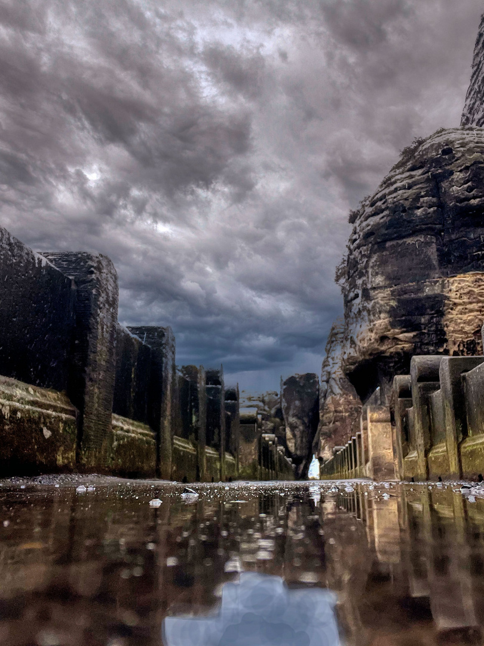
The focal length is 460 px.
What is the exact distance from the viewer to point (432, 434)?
7754 mm

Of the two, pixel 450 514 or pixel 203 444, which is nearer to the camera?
pixel 450 514

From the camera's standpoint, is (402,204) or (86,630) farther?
(402,204)

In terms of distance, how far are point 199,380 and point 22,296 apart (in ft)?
28.9

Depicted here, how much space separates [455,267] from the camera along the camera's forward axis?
15.2 metres

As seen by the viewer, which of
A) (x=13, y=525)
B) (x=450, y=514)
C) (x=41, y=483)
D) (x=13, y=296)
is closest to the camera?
(x=13, y=525)

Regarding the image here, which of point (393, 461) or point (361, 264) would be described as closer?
point (393, 461)

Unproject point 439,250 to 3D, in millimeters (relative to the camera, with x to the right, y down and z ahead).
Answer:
(6594, -2424, 15484)

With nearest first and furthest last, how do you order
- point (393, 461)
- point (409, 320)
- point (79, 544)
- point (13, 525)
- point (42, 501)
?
1. point (79, 544)
2. point (13, 525)
3. point (42, 501)
4. point (393, 461)
5. point (409, 320)

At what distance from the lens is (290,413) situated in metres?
39.0

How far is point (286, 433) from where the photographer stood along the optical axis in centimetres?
3947

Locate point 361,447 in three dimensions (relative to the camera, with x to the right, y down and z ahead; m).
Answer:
(3.87, 4.01, 14.99)

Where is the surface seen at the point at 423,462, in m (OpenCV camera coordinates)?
(3.03, 2.32, 7.74)

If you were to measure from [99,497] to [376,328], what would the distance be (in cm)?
1394

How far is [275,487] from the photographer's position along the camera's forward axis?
4559mm

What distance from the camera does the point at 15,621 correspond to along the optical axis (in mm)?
469

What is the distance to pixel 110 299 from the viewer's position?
7.77m

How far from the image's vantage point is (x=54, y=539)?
3.43ft

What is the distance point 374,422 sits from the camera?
13.0 m

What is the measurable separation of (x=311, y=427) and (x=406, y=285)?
1004 inches

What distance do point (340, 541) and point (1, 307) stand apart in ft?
17.9

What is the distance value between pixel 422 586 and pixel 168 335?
33.8 ft

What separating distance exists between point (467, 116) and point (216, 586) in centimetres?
3369
